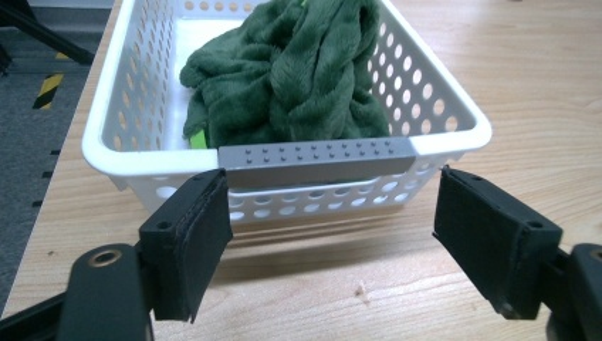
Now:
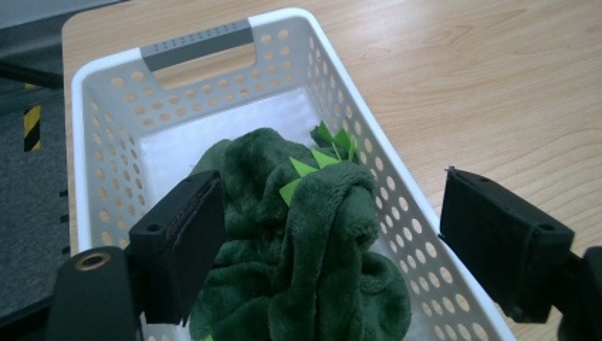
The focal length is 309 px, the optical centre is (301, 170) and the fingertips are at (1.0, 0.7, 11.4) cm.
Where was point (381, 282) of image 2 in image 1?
[367, 108]
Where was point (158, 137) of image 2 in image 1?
[194, 21]
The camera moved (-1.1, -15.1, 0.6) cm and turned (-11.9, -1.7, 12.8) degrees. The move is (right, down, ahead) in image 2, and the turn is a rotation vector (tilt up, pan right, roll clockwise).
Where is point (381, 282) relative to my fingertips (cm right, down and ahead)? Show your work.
Match in image 1: (367, 108)
Lens distortion: small
Without the rotation = (367, 108) rotated by (11.9, 1.7, -12.8) degrees = (358, 21)
Disparity in y = 21 − 282 = -261 px
Pixels from centre = 21 − 170 = -149 px
Depth = (focal length × move down − pixels from centre × move ahead) ÷ disparity = (309 × (-15.1) − (-149) × 0.6) ÷ (-261) = (-4665.9 − (-89.4)) ÷ (-261) = -4576.5 ÷ (-261) = 17.5 cm
Right of the camera = (x − centre x) × depth ÷ focal length = (381 − 301) × 17.5 ÷ 309 = 4.5 cm
Down from the camera = (y − centre y) × depth ÷ focal length = (282 − 170) × 17.5 ÷ 309 = 6.3 cm
From the fingertips = (right, down, depth) − fingertips = (4.5, 6.3, 17.5) − (1.0, 0.7, 11.4) = (3.5, 5.6, 6.1) cm
Would the fingertips close on that exact spot? no
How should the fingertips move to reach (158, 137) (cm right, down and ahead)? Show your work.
Match in image 1: (194, 21)
Lens distortion: small
Without the rotation = (194, 21) rotated by (11.9, 1.7, -12.8) degrees = (150, -34)
Disparity in y = -34 − 137 = -171 px
Pixels from centre = -34 − 170 = -204 px
Depth = (focal length × move down − pixels from centre × move ahead) ÷ disparity = (309 × (-15.1) − (-204) × 0.6) ÷ (-171) = (-4665.9 − (-122.4)) ÷ (-171) = -4543.5 ÷ (-171) = 26.6 cm
Right of the camera = (x − centre x) × depth ÷ focal length = (158 − 301) × 26.6 ÷ 309 = -12.3 cm
Down from the camera = (y − centre y) × depth ÷ focal length = (137 − 170) × 26.6 ÷ 309 = -2.8 cm
From the fingertips = (right, down, depth) − fingertips = (-12.3, -2.8, 26.6) − (1.0, 0.7, 11.4) = (-13.3, -3.5, 15.2) cm
Would the fingertips close on that exact spot? no
